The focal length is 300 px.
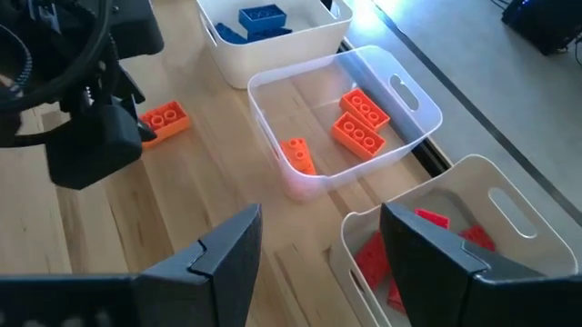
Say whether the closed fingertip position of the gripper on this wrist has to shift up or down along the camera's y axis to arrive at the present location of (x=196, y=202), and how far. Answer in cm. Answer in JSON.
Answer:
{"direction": "down", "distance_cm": 2.4}

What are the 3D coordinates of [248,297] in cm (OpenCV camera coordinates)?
(-1.4, 3.9, 8.7)

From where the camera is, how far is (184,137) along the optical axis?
36.5cm

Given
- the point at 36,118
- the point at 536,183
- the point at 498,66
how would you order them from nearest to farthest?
the point at 36,118 → the point at 536,183 → the point at 498,66

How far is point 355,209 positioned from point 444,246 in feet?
0.93

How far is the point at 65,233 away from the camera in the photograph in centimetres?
28.9

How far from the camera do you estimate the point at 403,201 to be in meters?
0.33

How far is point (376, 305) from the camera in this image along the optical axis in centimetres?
23.1

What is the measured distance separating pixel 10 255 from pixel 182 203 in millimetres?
155

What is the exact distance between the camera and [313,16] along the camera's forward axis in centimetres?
48.9

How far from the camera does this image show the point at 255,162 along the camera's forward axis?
0.36 meters

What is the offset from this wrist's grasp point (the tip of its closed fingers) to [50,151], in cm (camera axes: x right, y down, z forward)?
(-17.6, -2.7, 8.6)

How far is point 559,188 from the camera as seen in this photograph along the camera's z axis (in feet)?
5.13

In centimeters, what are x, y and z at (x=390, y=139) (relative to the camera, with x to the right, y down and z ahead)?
(13.0, -3.4, 41.1)

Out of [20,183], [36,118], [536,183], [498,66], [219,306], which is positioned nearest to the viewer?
[219,306]

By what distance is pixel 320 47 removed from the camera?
1.399ft

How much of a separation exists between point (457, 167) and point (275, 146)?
0.653ft

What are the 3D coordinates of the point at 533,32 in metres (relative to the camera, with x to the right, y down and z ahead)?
(1.801, -1.008, 2.228)

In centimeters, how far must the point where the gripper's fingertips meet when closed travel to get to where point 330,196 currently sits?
24.9

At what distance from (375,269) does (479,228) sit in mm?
139

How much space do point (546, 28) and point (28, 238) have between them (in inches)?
118.52

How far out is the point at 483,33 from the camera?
7.306 feet

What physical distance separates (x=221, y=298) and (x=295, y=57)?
15.53 inches

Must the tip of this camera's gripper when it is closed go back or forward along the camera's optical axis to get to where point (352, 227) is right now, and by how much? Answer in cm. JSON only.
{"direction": "forward", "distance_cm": 19.2}

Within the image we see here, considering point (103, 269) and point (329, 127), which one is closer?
point (103, 269)

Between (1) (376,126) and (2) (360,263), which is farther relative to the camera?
(1) (376,126)

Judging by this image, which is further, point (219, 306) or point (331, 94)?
point (331, 94)
